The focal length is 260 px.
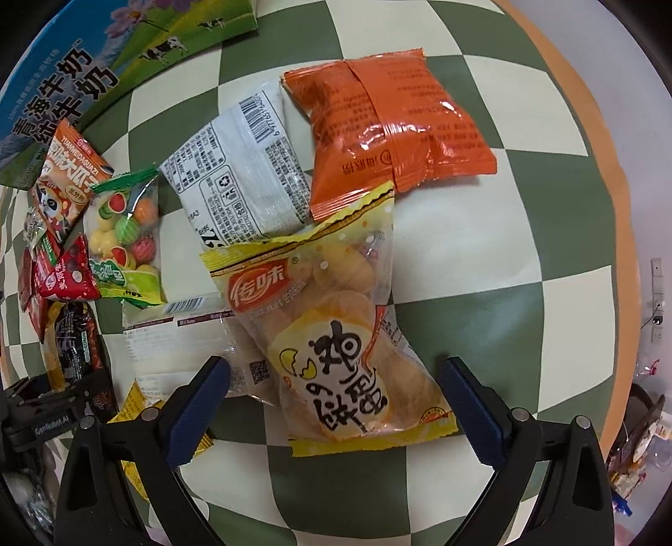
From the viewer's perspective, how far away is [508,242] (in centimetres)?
12.0

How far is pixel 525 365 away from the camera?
115 millimetres

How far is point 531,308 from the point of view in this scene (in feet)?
0.38

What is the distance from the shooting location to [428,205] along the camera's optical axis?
124 millimetres

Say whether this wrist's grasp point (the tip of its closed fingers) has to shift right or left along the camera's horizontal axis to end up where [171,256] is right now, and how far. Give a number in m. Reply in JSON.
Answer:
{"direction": "left", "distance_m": 0.101}

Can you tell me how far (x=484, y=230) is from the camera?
0.400ft

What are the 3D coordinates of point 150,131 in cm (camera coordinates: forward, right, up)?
(13.8, -14.5, 11.8)

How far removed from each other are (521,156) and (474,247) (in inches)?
3.07

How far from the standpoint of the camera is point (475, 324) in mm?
120

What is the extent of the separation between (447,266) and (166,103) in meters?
0.24

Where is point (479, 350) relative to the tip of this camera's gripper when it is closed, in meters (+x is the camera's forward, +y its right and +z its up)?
(-0.010, 0.074, 0.001)

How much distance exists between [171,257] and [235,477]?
0.15 metres

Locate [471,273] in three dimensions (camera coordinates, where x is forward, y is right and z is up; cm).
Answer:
(12.1, 7.0, 0.5)

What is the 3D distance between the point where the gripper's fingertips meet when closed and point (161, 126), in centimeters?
20.5

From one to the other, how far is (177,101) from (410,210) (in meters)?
0.19

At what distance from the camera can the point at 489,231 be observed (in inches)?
4.78

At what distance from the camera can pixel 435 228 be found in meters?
0.12

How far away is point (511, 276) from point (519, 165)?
7.2cm

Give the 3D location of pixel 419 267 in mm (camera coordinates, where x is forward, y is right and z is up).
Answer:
(123, 41, 8)

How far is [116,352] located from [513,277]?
26.3 cm

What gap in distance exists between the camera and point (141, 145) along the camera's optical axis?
138 millimetres
